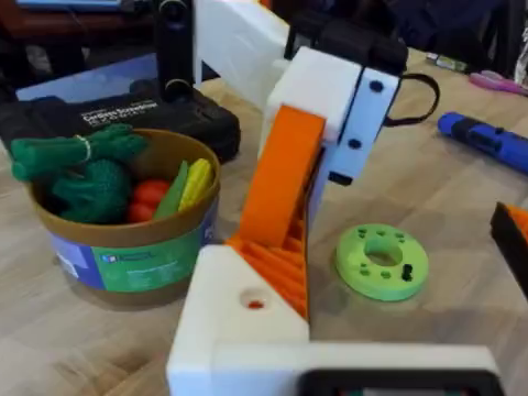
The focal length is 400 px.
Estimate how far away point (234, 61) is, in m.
0.27
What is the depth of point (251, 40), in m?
0.25
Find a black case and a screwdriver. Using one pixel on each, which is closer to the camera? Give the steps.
Black case: pixel (44, 117), depth ≈ 43.4 cm
Screwdriver: pixel (526, 154), depth ≈ 55.0 cm
Depths: 43.4 < 55.0
Closer: black case
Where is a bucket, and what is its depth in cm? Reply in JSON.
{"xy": [128, 262], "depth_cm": 28.5}
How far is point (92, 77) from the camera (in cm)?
139.3
